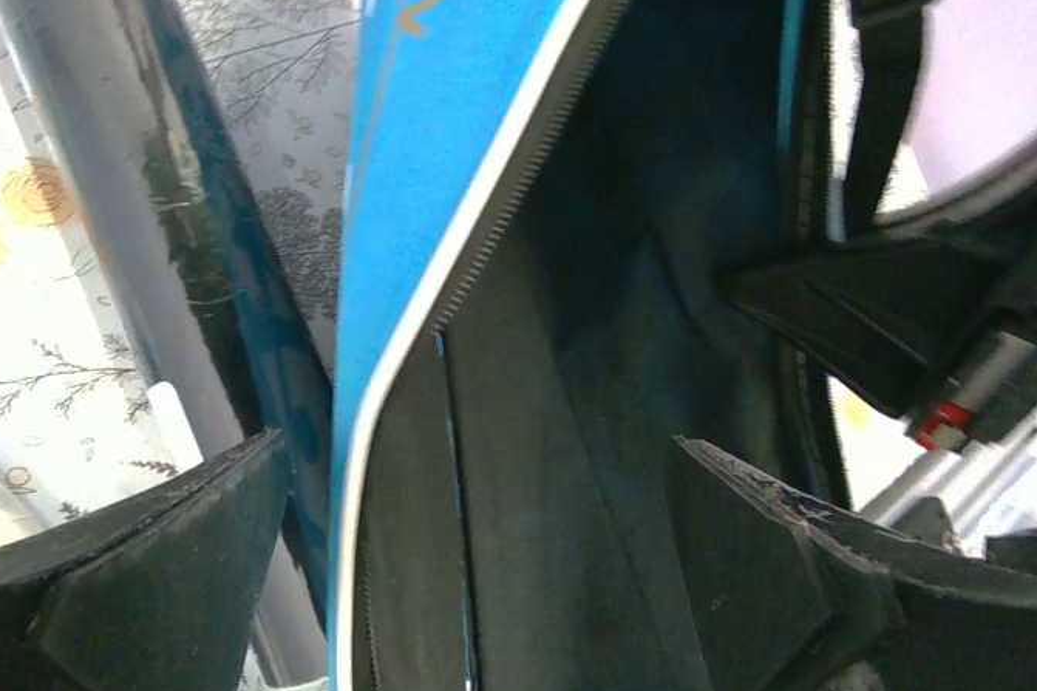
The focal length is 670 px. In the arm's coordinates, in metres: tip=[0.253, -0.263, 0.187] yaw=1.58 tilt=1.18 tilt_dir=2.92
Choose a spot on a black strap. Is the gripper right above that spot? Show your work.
Black strap: at (880, 115)
Going straight down, the gripper lands at: (327, 487)
Error right in the picture ≈ 0.131 m
Error up in the picture ≈ 0.115 m
Picture right, in the arm's axes = (cos(yaw), sin(yaw)) = (cos(1.58), sin(1.58)) = (-0.009, 1.000)
Picture up, in the arm's axes = (-sin(yaw), cos(yaw)) = (-1.000, -0.009)
Move = error right · picture right + error up · picture up = 0.131 · (-0.009, 1.000) + 0.115 · (-1.000, -0.009) = (-0.116, 0.130) m
New position = tip + move = (0.253, -0.263) + (-0.116, 0.130) = (0.137, -0.133) m
Distance to move = √((-0.116)² + 0.130²) = 0.174 m
Lined up (within 0.02 m)? 0.174 ≥ 0.02, so no
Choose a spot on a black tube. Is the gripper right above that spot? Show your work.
Black tube: at (107, 61)
Going straight down, the gripper lands at: (327, 487)
Error right in the picture ≈ -0.093 m
Error up in the picture ≈ 0.149 m
Picture right, in the arm's axes = (cos(yaw), sin(yaw)) = (cos(1.58), sin(1.58)) = (-0.009, 1.000)
Picture up, in the arm's axes = (-sin(yaw), cos(yaw)) = (-1.000, -0.009)
Move = error right · picture right + error up · picture up = -0.093 · (-0.009, 1.000) + 0.149 · (-1.000, -0.009) = (-0.148, -0.094) m
New position = tip + move = (0.253, -0.263) + (-0.148, -0.094) = (0.105, -0.357) m
Distance to move = √((-0.148)² + (-0.094)²) = 0.175 m
Lined up (within 0.02 m)? 0.175 ≥ 0.02, so no
